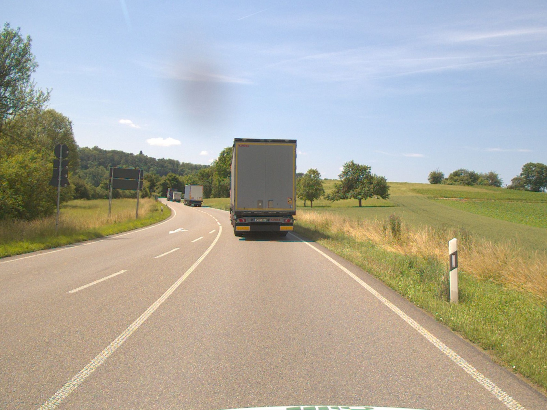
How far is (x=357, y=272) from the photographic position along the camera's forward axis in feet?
40.2

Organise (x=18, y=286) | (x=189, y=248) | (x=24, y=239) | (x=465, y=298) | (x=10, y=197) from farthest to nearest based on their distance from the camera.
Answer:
(x=10, y=197)
(x=24, y=239)
(x=189, y=248)
(x=18, y=286)
(x=465, y=298)

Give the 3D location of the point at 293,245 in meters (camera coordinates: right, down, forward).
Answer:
(0.72, 1.38, 19.58)

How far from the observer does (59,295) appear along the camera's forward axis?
9.18 m

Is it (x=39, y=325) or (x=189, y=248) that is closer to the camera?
(x=39, y=325)

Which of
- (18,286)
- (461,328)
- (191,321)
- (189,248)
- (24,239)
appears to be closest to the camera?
(461,328)

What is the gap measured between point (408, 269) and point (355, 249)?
5.60 metres

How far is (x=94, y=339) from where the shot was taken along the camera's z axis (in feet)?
20.7

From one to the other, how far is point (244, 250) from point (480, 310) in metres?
11.3

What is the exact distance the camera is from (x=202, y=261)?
14464mm

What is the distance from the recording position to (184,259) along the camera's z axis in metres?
15.0

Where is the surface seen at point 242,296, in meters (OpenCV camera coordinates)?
(-0.50, 1.45, 9.20)

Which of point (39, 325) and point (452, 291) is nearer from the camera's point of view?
point (39, 325)

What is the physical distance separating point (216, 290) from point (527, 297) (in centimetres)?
504

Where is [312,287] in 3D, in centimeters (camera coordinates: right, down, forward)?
(71, 142, 991)

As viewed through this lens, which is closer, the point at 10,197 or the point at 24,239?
the point at 24,239

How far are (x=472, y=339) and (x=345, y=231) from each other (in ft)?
62.3

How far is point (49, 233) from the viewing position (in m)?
21.9

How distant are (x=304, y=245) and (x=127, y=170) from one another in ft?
85.8

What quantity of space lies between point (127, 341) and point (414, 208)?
73.2m

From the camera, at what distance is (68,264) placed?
45.6 ft

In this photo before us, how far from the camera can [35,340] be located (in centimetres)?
626

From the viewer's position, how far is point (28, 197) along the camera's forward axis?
1338 inches
